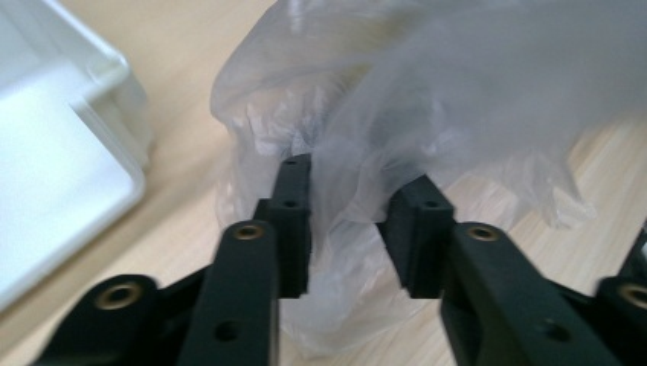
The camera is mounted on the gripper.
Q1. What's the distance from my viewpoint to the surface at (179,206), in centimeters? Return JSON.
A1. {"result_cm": 21.8}

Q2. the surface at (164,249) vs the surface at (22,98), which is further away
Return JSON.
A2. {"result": "surface at (22,98)"}

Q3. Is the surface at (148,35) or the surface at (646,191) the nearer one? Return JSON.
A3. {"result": "surface at (646,191)"}

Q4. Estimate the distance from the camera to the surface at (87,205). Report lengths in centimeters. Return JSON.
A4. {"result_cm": 21.9}

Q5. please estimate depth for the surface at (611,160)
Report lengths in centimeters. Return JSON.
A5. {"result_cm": 22.9}

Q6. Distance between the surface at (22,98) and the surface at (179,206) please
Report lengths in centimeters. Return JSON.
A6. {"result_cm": 17.4}

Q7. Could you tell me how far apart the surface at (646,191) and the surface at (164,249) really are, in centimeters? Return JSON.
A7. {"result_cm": 31.4}

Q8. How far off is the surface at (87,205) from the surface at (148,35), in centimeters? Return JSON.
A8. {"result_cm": 16.7}

